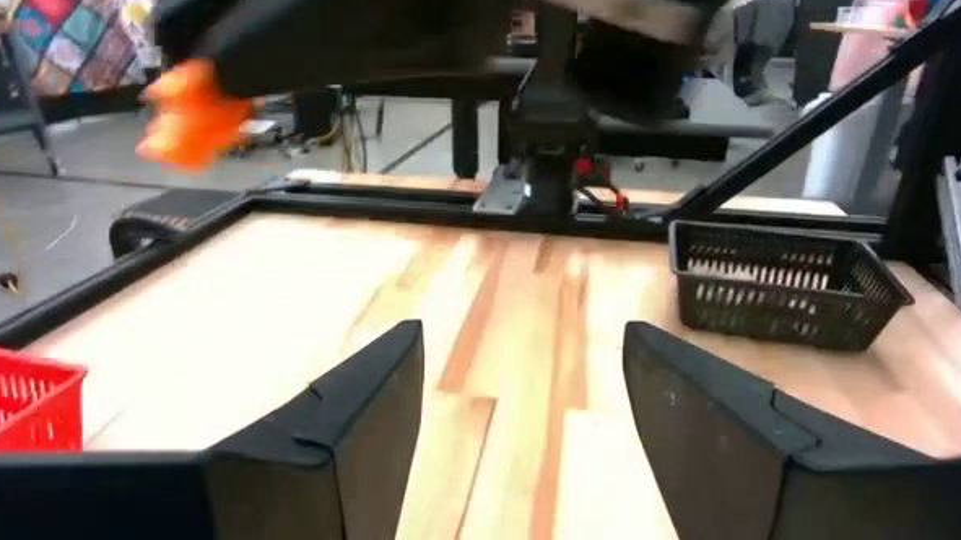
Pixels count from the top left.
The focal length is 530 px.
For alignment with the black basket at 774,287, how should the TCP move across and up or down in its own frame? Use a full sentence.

You'd move 7.9 inches to the right and 3.7 inches down.

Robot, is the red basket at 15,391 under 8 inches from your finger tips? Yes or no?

no

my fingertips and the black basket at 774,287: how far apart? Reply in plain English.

Distance from the fingertips to the black basket at 774,287: 13.0 inches.

